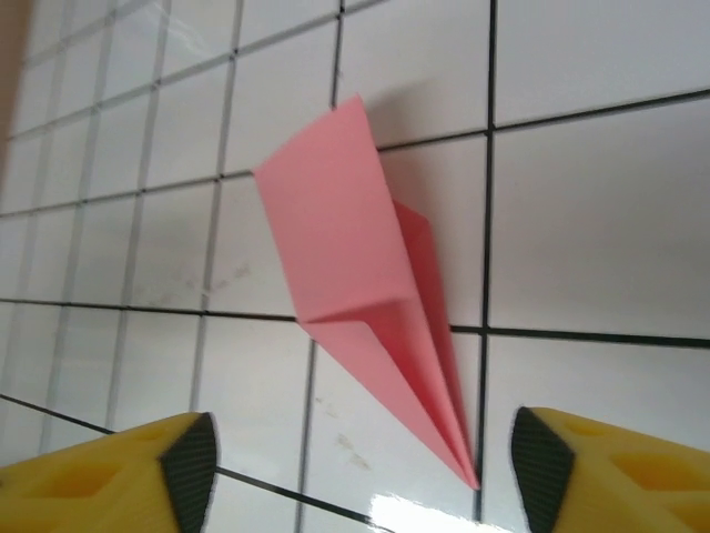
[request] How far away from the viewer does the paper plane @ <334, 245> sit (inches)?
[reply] 9.1 inches
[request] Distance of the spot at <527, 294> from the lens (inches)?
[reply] 7.9 inches
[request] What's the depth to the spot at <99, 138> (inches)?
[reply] 17.0 inches
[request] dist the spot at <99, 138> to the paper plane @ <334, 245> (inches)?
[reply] 13.3 inches
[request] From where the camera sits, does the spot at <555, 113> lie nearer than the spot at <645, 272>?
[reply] nope
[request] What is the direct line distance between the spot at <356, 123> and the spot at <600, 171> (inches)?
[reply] 4.4 inches
